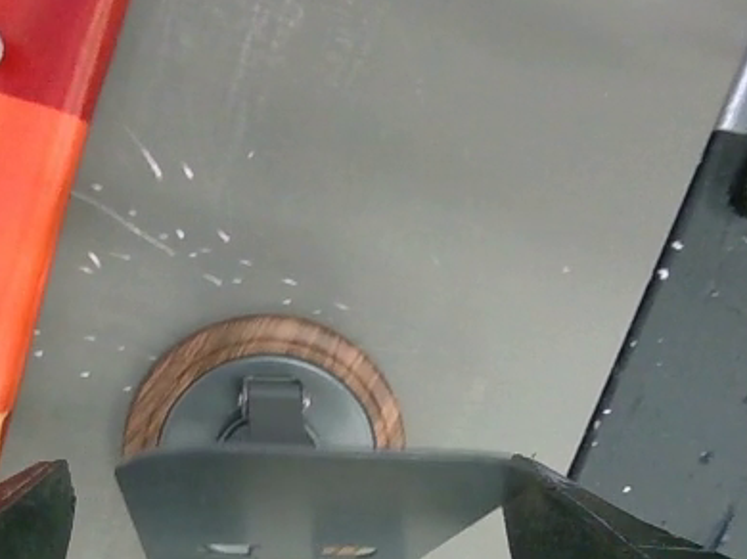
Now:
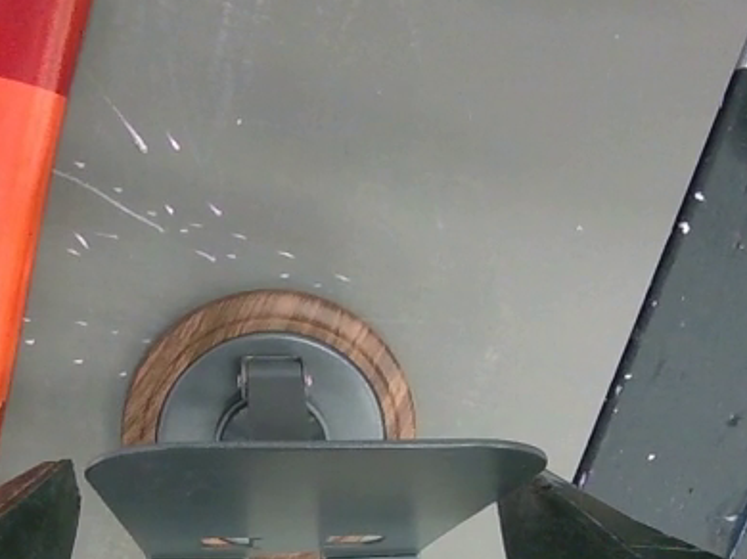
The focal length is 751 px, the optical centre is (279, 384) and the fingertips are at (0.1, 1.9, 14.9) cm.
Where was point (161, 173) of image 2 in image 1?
[174, 199]
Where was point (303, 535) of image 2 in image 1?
[299, 546]
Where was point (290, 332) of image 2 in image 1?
[289, 355]
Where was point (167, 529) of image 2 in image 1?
[172, 535]
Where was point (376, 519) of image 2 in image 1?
[370, 533]
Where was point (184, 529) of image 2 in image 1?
[188, 535]
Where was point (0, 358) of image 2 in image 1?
[10, 368]
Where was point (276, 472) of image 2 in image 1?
[279, 482]
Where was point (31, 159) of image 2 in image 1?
[52, 180]
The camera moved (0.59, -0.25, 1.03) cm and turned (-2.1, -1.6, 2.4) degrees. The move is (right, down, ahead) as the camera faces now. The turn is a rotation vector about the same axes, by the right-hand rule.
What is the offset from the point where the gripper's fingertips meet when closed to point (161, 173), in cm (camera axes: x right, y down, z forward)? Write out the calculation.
In image 1: (174, 199)
Lens distortion: small
With the camera's turn undone = (174, 199) rotated by (2.1, 1.6, -2.4) degrees = (186, 174)
Parallax in x = 186 - 161 = 25 px
Pixels from centre = 186 - 279 = -93 px
Depth = (focal length × move right - pixels from centre × move ahead) / parallax = (751 × 0.59 - (-93) × 1.03) / 25 = (443.09 - (-95.79)) / 25 = 538.88 / 25 = 21.6 cm
Right of the camera = (x - centre x) × depth / focal length = (161 - 279) × 21.6 / 751 = -3.4 cm
Down from the camera = (y - centre y) × depth / focal length = (173 - 384) × 21.6 / 751 = -6.1 cm
From the fingertips = (right, down, depth) - fingertips = (-3.4, -6.1, 21.6) - (0.1, 1.9, 14.9) = (-3.5, -8.0, 6.7) cm
Between the fingers? no
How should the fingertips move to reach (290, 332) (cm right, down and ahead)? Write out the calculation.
In image 1: (289, 355)
Lens distortion: small
With the camera's turn undone = (289, 355) rotated by (2.1, 1.6, -2.4) degrees = (308, 327)
Parallax in x = 308 - 290 = 18 px
Pixels from centre = 308 - 279 = 29 px
Depth = (focal length × move right - pixels from centre × move ahead) / parallax = (751 × 0.59 - 29 × 1.03) / 18 = (443.09 - 29.87) / 18 = 413.22 / 18 = 23.0 cm
Right of the camera = (x - centre x) × depth / focal length = (290 - 279) × 23.0 / 751 = 0.3 cm
Down from the camera = (y - centre y) × depth / focal length = (332 - 384) × 23.0 / 751 = -1.6 cm
From the fingertips = (right, down, depth) - fingertips = (0.3, -1.6, 23.0) - (0.1, 1.9, 14.9) = (0.2, -3.5, 8.1) cm
Between the fingers? no
